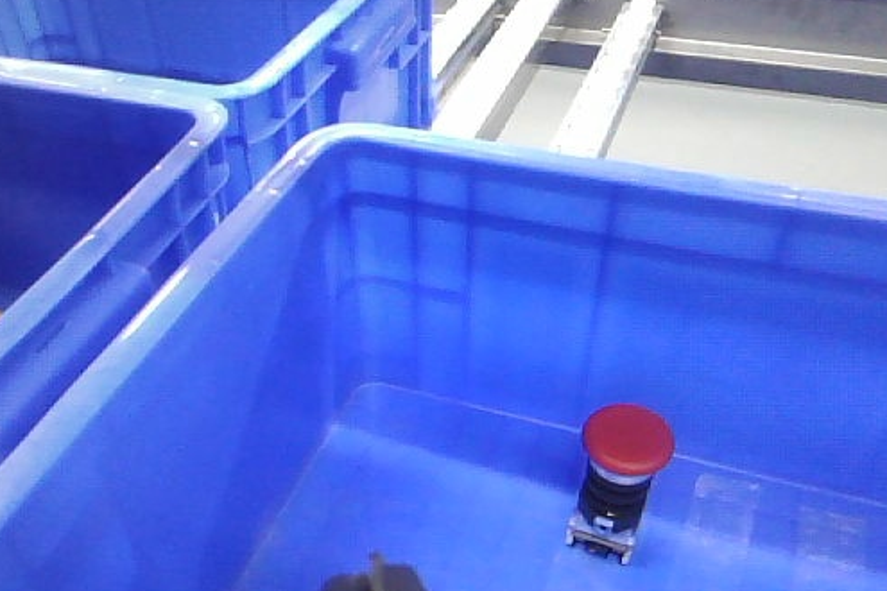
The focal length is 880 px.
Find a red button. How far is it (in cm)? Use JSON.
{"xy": [629, 439], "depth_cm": 38.3}
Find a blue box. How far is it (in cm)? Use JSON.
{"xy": [298, 59], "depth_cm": 48.8}
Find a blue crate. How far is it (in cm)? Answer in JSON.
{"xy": [63, 201], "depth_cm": 52.2}
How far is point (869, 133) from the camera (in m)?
0.824
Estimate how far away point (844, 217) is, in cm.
35.0
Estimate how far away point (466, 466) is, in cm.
47.5
